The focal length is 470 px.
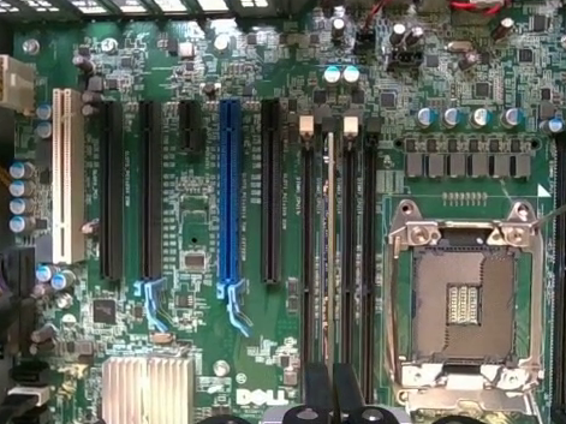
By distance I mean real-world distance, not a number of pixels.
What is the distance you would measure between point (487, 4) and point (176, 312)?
0.681 ft

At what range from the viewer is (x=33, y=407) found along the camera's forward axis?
0.809ft

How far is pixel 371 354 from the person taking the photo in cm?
23.6

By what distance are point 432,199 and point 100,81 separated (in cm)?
17.8

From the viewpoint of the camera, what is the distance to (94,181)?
9.62 inches

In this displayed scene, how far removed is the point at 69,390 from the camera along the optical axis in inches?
9.88

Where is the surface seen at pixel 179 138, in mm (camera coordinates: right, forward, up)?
(-51, 234, 36)

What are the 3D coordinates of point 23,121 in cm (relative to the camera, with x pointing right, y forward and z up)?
(-13.5, 24.6, 4.7)

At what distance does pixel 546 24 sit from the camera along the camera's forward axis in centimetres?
22.4

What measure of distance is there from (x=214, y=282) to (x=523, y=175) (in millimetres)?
161

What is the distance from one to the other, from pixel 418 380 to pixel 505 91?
0.485 feet

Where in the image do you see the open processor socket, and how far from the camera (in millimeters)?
(463, 304), 232 millimeters

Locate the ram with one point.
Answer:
(331,233)

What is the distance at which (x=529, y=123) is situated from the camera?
227 mm

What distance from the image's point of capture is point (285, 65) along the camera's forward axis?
23.6cm

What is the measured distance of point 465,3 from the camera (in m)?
0.20
